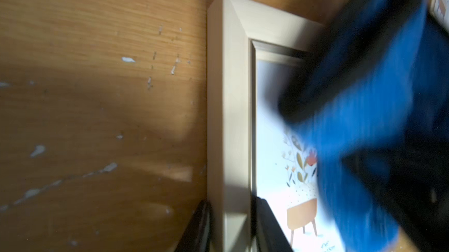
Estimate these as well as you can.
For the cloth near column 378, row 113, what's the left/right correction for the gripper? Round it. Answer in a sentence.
Centering the tool tip on the cloth near column 378, row 113 calls for a sideways translation of 8 cm to the right.
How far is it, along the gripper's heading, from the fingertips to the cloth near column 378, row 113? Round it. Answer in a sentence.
Looking down the gripper's axis, the fingertips are behind the cloth near column 378, row 113 by 2 cm.
